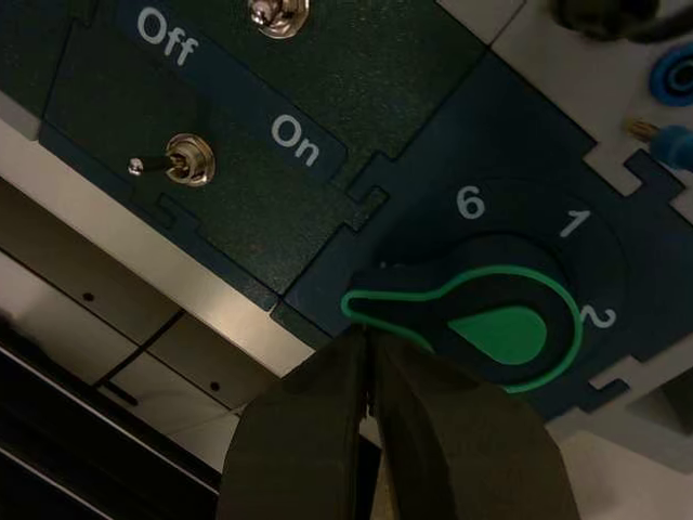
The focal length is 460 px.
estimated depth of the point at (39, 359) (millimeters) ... 336
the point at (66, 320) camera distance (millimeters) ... 426
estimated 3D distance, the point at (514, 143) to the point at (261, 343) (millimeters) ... 211
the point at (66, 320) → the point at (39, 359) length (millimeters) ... 99
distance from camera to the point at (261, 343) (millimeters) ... 289
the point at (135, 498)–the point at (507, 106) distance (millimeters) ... 333
